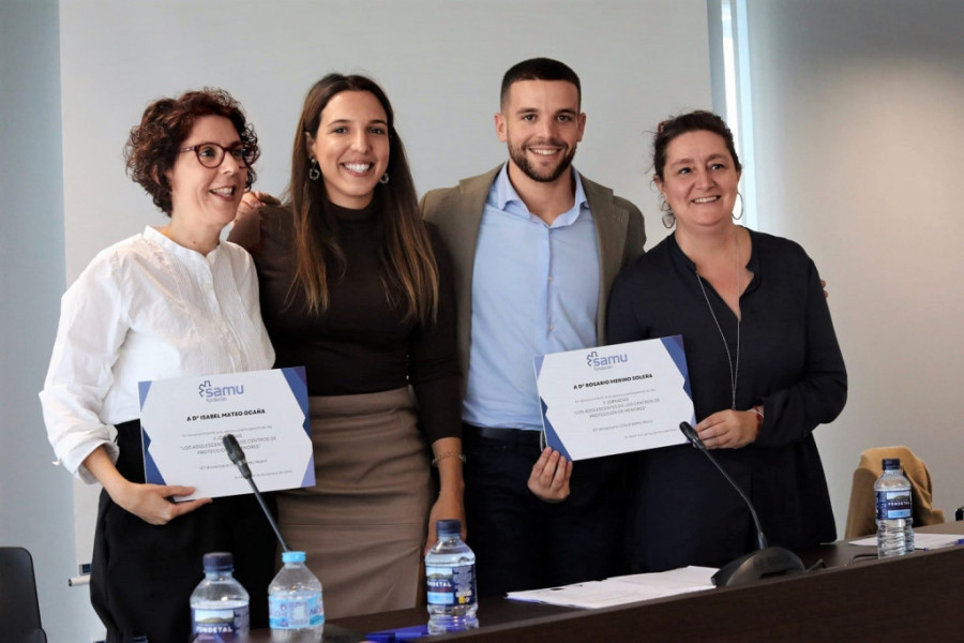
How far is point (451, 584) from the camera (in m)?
1.777
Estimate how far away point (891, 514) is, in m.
2.418
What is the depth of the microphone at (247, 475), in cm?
200.6
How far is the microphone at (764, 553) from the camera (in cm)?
200.8
